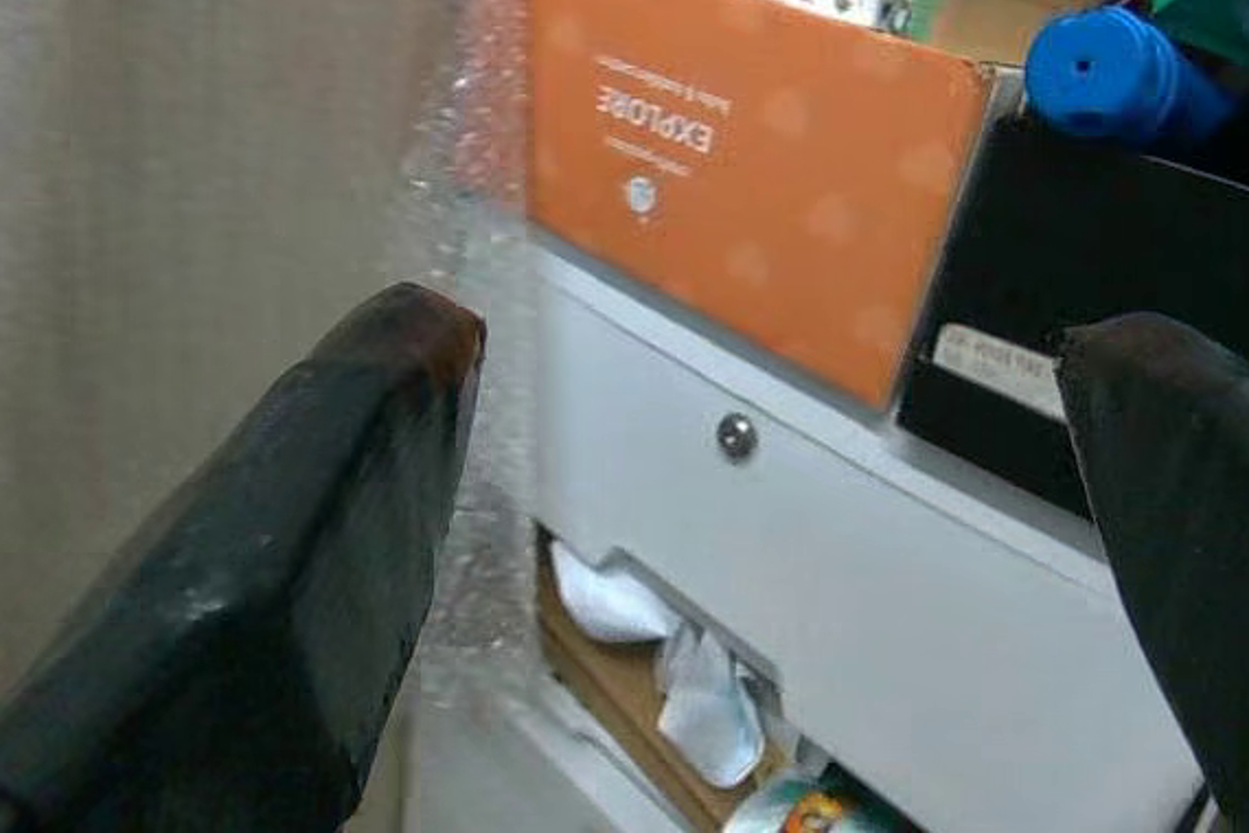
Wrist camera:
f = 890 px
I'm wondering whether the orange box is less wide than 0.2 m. Yes.
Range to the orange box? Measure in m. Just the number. 0.375
